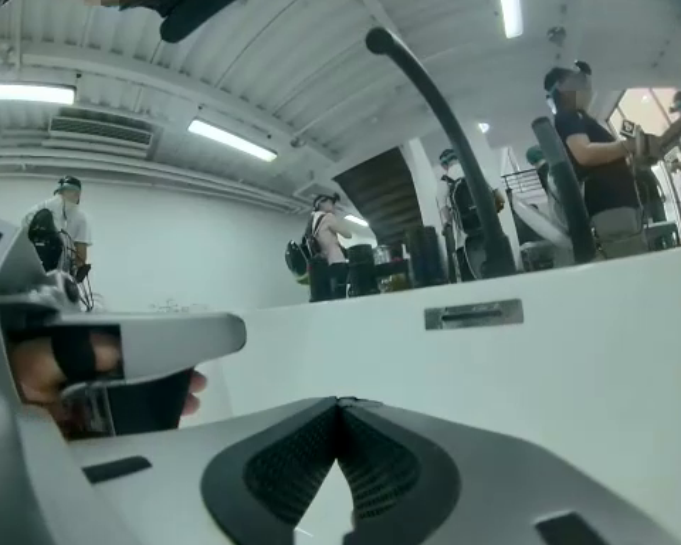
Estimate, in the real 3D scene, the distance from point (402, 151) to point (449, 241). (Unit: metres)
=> 1.636 m
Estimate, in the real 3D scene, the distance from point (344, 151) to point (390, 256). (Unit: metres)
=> 1.961 m
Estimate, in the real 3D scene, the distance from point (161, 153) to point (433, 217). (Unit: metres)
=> 4.004 m
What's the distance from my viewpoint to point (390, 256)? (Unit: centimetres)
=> 387.9 cm
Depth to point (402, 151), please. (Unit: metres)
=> 3.160 m
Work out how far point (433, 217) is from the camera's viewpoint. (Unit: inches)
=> 118.8 in
